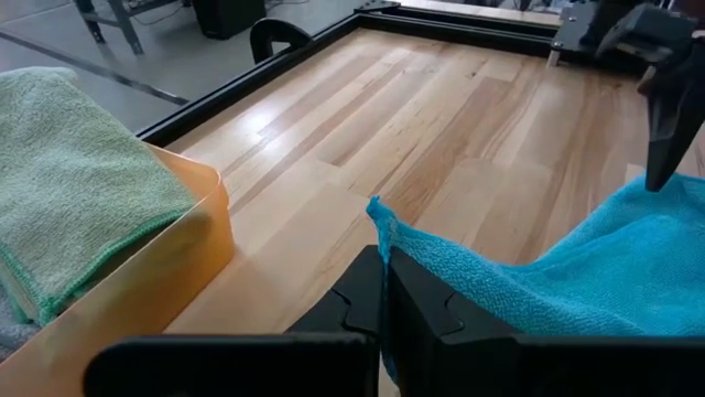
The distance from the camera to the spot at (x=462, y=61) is 49 centimeters.
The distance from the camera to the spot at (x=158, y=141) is 37 centimeters.
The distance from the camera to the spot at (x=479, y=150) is 34 centimeters.
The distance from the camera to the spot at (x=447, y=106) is 40 centimeters.
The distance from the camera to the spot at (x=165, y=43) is 305 centimeters.
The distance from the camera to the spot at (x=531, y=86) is 43 centimeters.
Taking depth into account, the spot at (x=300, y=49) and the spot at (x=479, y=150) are 31 centimeters apart.
